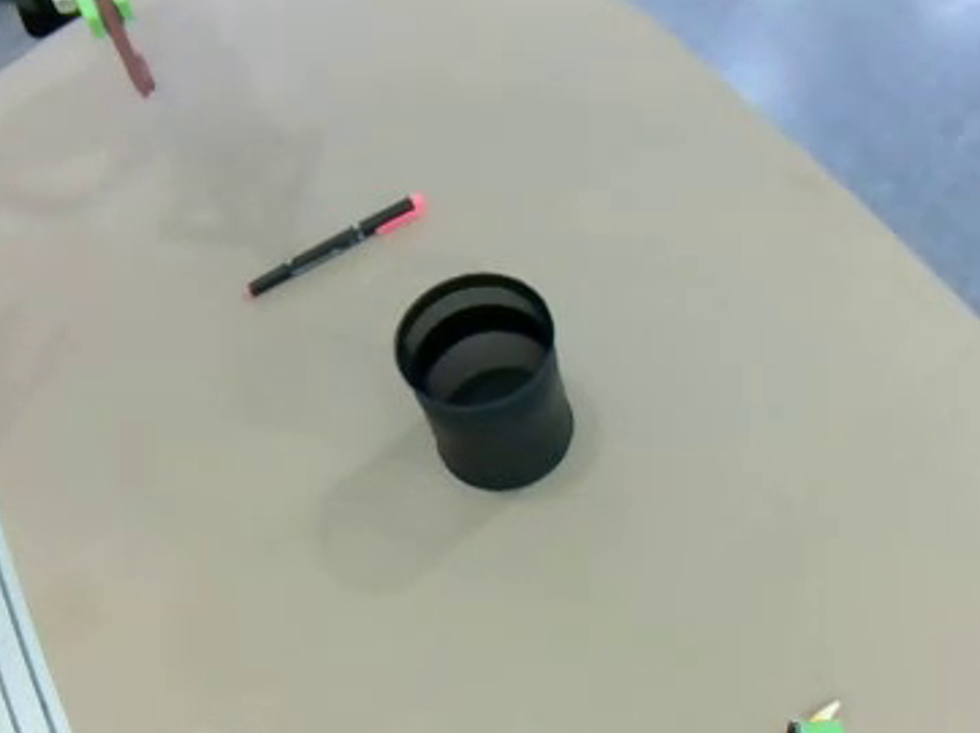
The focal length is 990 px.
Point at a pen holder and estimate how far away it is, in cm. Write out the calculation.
Position in the image: (476, 343)
Edge pixels: (446, 281), (539, 480)
Size in the image = sqrt((539 - 446)^2 + (480 - 281)^2) = 220 px
Real size ≈ 12.3 cm
Distance = focal length * real size / size in the image = 990 * 12.3 / 220 = 55.4 cm
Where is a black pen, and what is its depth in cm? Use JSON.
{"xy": [408, 207], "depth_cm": 65.9}
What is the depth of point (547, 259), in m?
0.630
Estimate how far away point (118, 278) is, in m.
0.686
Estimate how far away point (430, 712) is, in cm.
51.4
